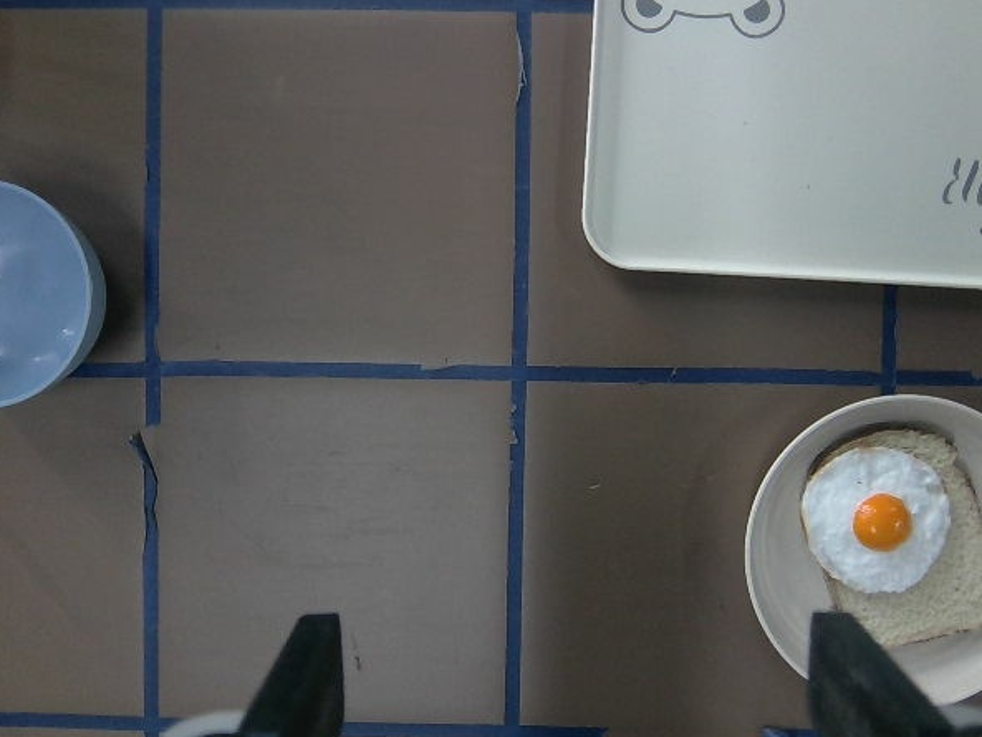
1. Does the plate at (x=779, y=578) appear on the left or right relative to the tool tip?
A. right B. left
A.
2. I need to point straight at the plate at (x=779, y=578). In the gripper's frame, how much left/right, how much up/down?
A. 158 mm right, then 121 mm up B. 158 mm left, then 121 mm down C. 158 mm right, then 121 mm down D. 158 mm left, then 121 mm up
C.
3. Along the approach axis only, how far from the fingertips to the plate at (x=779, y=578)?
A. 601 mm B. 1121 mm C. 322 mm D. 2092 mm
C.
